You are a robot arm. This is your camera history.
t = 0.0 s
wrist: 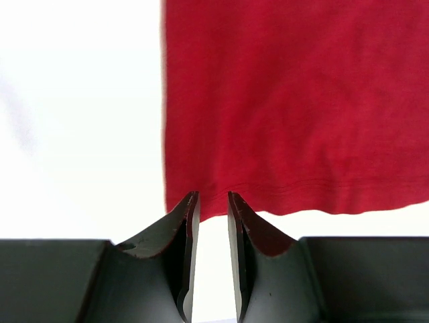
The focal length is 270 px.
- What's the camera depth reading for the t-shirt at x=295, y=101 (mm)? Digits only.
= 150
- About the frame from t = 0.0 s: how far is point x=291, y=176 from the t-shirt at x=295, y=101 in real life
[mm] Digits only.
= 57
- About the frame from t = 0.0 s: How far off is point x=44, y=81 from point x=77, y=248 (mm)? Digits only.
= 119
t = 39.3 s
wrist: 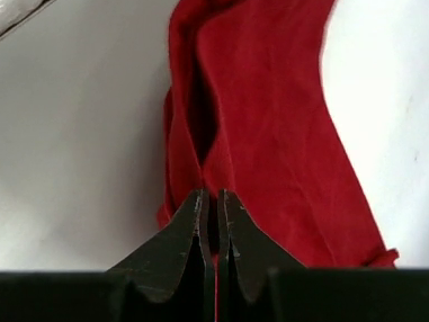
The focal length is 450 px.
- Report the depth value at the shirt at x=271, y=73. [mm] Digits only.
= 311
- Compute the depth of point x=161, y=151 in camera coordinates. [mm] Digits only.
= 264
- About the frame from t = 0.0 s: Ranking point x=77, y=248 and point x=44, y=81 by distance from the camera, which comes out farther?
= point x=44, y=81
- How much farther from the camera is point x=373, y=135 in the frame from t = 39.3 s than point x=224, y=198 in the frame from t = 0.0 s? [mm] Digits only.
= 283
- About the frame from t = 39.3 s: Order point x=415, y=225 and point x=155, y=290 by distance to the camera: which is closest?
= point x=155, y=290
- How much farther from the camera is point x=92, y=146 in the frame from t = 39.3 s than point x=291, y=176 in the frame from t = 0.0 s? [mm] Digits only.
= 46
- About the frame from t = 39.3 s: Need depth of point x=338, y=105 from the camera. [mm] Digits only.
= 405
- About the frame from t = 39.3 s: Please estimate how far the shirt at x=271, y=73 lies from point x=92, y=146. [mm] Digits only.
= 142
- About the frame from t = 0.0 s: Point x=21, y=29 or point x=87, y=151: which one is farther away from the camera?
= point x=87, y=151
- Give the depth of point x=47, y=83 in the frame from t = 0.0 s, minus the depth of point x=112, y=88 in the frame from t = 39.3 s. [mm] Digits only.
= -107
